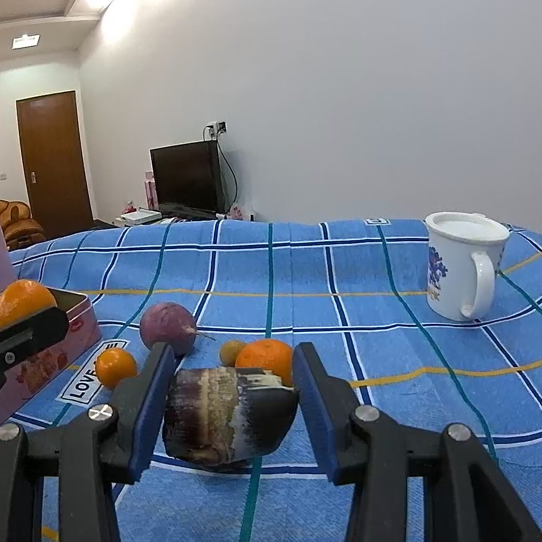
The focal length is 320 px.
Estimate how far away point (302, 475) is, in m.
0.158
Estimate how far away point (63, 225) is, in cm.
413.9
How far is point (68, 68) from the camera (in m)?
3.591
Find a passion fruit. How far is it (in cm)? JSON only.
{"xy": [166, 326], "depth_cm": 26.8}
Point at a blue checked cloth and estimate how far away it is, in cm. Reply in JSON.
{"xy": [385, 326], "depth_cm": 28.9}
